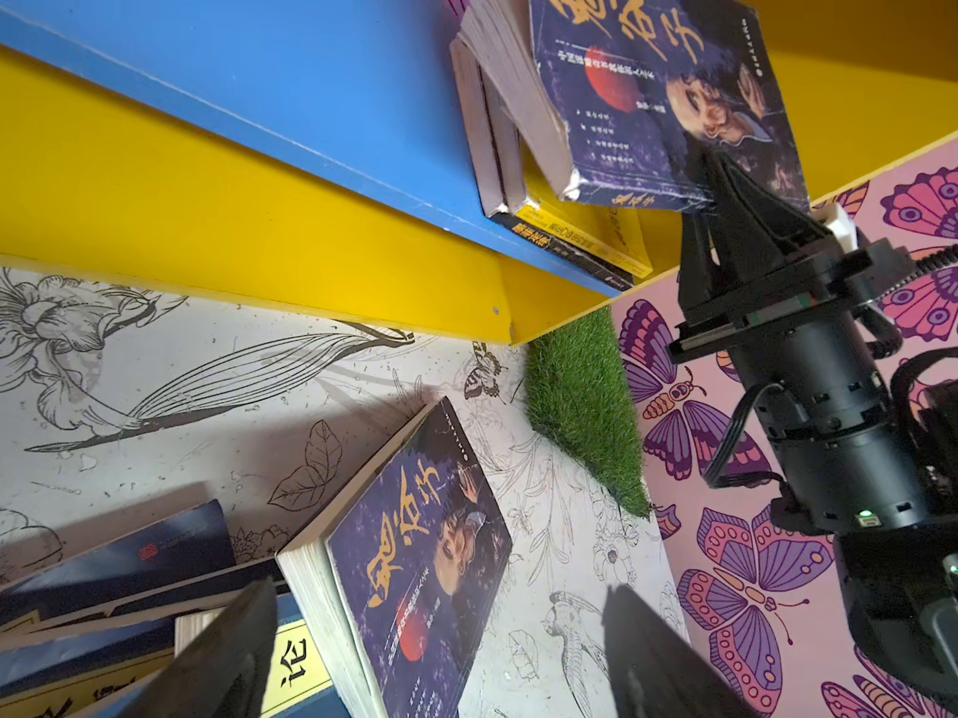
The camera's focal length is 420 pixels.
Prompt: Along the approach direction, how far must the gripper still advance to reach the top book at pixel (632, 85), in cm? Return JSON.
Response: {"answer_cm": 20.1}

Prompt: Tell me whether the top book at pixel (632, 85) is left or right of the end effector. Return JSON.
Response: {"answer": "right"}

